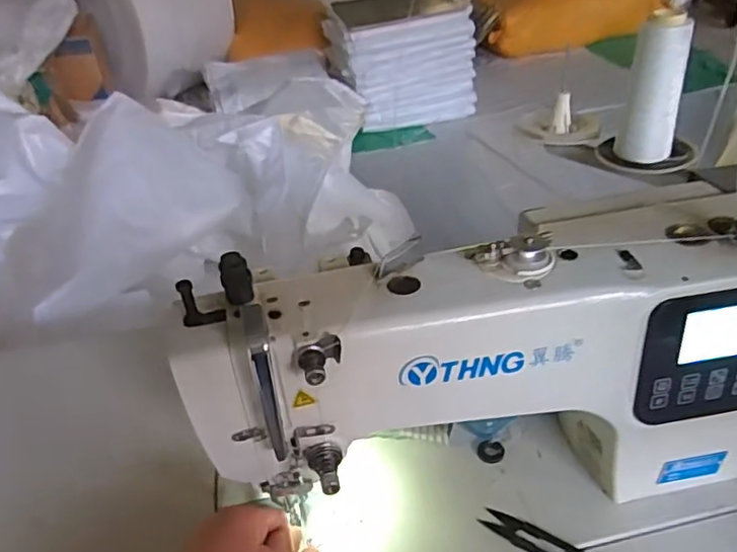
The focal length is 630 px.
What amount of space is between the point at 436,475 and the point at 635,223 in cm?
27.1

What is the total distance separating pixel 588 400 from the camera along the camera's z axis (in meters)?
0.434

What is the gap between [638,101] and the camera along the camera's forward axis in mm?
808

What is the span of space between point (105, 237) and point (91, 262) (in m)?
0.050

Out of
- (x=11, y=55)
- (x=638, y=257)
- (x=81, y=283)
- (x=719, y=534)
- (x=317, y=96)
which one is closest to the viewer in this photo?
(x=638, y=257)

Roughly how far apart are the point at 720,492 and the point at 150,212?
0.894 m

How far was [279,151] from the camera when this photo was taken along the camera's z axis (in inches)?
50.81

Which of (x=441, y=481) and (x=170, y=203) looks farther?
(x=170, y=203)

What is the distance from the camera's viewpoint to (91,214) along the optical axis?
1.048 meters

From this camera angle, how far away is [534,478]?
1.794 ft

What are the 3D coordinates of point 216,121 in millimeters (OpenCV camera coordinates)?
(-309, -309, 1341)

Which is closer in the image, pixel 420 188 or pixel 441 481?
pixel 441 481

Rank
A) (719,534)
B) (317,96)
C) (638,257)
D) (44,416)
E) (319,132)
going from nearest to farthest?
(638,257) < (719,534) < (44,416) < (319,132) < (317,96)

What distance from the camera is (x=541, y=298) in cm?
39.9

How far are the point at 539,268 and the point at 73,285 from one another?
2.575 feet

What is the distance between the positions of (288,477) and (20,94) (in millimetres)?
2328

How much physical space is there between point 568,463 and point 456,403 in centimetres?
20.7

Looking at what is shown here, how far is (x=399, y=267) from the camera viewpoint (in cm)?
42.9

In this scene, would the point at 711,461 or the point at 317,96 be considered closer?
the point at 711,461

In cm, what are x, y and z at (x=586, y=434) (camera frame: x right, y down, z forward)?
(18.9, 13.7, 52.3)

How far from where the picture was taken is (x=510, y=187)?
8.029ft

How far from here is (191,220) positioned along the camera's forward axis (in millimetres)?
1098

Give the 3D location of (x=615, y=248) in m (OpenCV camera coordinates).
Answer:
(0.170, -0.017, 0.433)
